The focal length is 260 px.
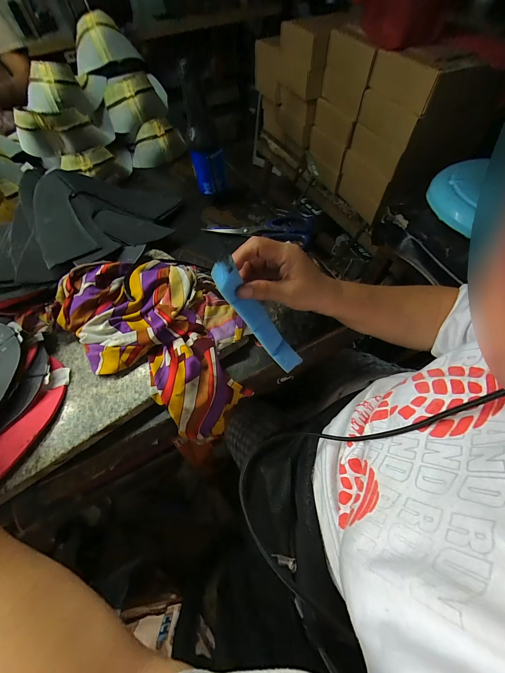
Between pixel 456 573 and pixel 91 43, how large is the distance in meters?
0.997

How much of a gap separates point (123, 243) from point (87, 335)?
0.187 meters

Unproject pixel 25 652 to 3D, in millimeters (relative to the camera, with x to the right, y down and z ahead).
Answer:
(-134, 186, 151)

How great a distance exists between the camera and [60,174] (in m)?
0.451

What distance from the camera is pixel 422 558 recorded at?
0.160 meters

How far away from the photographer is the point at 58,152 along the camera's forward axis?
1.684 feet

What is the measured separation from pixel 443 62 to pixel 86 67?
77.9cm

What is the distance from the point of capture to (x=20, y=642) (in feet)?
0.504

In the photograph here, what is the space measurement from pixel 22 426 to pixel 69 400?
46 millimetres

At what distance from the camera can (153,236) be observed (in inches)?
16.95

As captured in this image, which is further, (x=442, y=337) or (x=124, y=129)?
(x=124, y=129)

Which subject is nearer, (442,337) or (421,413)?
(421,413)

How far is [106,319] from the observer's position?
32.6cm

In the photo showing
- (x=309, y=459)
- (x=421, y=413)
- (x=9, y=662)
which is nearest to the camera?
(x=9, y=662)

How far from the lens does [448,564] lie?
0.148m

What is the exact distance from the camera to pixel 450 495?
0.176 meters

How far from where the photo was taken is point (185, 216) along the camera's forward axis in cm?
48.1

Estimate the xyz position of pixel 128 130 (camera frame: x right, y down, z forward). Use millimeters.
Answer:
(-280, -465, 579)

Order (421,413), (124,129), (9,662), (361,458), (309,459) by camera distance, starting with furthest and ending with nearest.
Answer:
(124,129), (309,459), (361,458), (421,413), (9,662)

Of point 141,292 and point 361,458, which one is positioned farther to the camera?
point 141,292

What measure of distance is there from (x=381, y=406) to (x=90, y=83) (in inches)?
35.51

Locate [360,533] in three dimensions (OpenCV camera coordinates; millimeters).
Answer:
(86, 157, 205)

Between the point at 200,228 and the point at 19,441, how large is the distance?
1.295 feet
